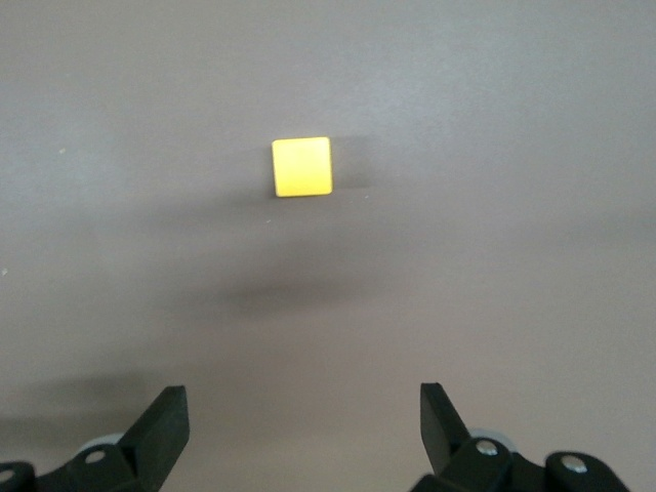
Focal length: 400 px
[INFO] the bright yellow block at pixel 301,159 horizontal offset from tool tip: Left 1.3 centimetres.
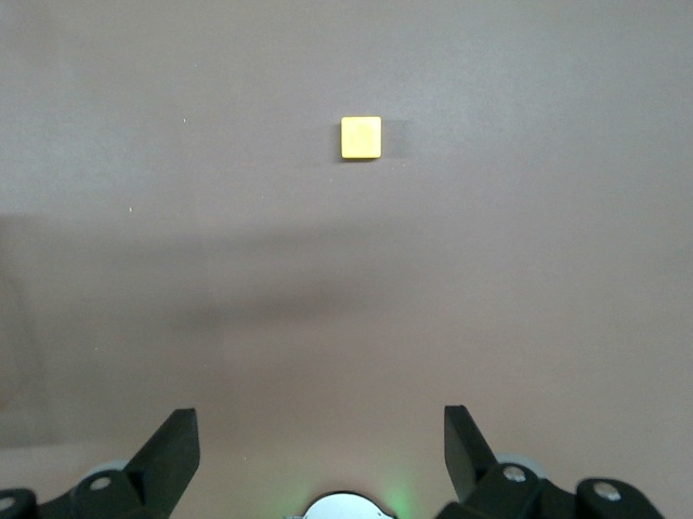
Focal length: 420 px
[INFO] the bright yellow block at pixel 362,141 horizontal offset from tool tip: Right 3.1 centimetres.
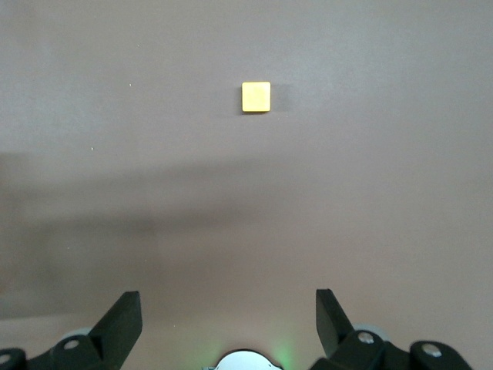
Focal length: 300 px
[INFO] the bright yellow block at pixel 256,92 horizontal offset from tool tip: Right 2.8 centimetres.
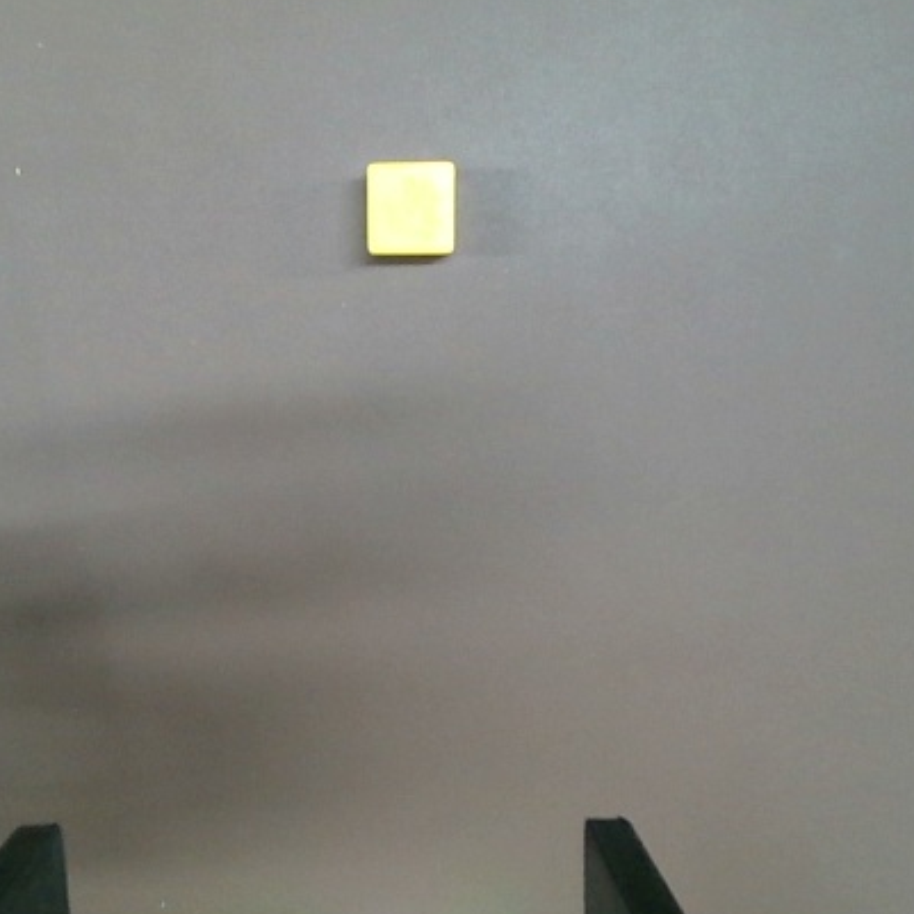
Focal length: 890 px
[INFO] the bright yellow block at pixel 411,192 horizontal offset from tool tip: Right 3.0 centimetres.
